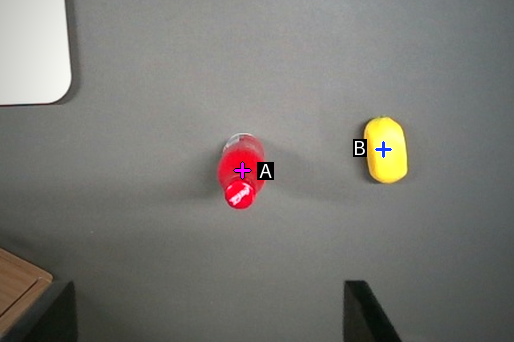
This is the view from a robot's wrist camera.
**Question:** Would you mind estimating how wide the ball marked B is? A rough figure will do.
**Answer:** 5 centimeters.

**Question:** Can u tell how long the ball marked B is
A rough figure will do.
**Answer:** 8 centimeters.

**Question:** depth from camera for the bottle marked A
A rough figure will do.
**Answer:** 44 centimeters.

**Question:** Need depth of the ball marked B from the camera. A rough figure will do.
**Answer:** 54 centimeters.

